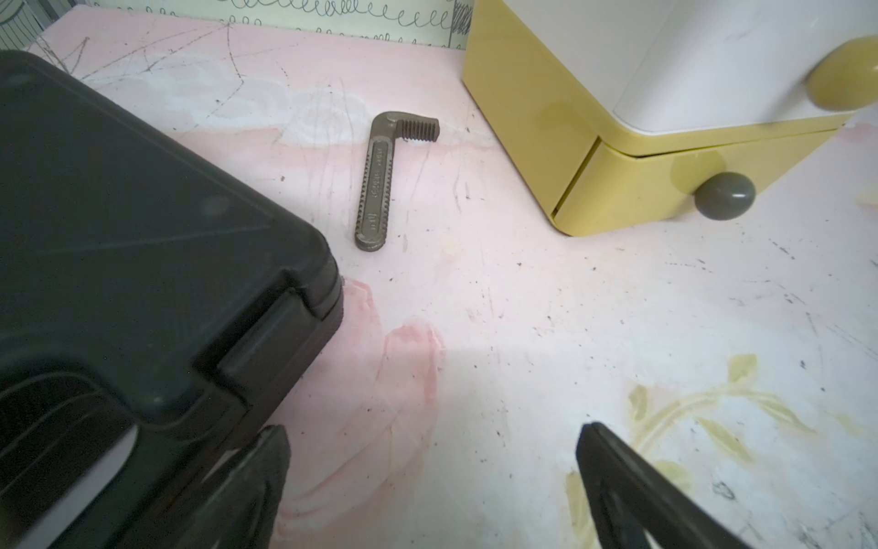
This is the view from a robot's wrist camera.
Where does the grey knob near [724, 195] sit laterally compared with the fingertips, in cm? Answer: Looks like 17.7 centimetres to the right.
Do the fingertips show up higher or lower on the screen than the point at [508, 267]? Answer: In the photo, the fingertips appear lower than the point at [508, 267].
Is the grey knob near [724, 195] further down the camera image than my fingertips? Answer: No.
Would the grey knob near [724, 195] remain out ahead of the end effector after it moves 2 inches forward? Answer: Yes.
